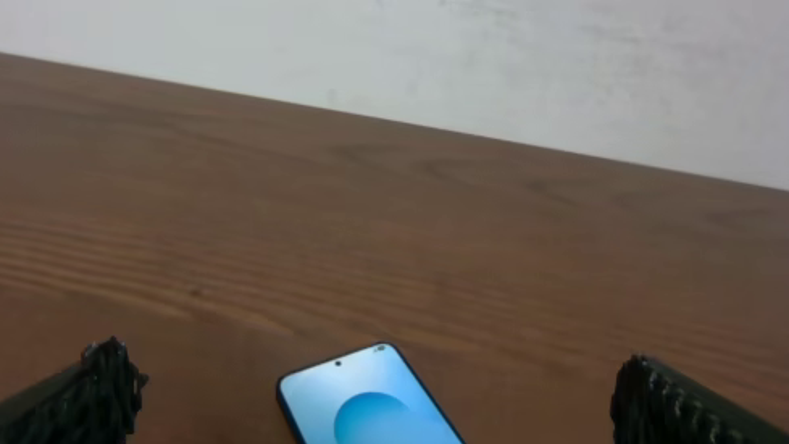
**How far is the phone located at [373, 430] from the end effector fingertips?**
Around 18.6 cm, I'd say.

